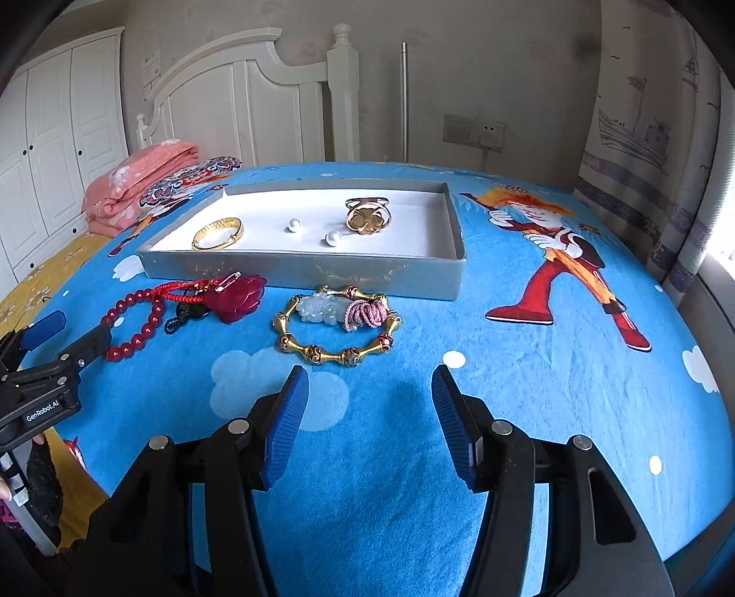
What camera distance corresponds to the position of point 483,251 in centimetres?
24.0

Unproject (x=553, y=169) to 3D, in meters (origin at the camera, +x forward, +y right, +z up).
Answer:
(0.620, 0.526, 0.384)

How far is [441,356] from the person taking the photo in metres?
0.152

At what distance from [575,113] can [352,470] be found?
90.6 centimetres

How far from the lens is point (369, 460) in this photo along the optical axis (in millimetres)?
109

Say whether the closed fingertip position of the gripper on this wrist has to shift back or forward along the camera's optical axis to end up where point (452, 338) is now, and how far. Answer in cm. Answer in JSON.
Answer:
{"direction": "forward", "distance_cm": 3.3}

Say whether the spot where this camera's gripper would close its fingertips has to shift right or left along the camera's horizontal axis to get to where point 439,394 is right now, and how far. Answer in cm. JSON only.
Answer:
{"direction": "right", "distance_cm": 2.7}

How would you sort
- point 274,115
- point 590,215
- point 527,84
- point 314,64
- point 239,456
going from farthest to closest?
point 274,115 → point 314,64 → point 527,84 → point 590,215 → point 239,456

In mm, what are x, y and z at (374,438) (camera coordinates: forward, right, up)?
(117, 2, -61)

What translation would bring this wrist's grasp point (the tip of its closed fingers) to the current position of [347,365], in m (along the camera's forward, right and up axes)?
(0.018, -0.013, 0.004)

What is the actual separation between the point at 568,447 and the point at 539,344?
107mm

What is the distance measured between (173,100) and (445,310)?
5.360 ft

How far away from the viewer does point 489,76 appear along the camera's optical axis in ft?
1.764

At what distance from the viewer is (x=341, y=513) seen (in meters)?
0.090

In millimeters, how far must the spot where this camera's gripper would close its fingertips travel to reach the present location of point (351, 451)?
34

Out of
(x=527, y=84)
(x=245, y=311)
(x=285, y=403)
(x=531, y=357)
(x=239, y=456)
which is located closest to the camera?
(x=239, y=456)

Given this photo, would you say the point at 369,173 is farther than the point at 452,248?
Yes

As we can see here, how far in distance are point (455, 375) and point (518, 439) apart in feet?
0.249

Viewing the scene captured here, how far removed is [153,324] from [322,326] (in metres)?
0.134

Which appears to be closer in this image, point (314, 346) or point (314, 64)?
point (314, 346)

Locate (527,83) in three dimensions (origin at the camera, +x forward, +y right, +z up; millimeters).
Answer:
(503, 428, 598)

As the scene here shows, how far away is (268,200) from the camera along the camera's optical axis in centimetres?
32.5

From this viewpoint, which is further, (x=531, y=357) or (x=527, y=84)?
(x=527, y=84)

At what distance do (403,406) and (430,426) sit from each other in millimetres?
17

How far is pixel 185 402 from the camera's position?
0.419 feet

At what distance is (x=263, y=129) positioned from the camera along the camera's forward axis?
859 mm

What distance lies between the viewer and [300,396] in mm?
111
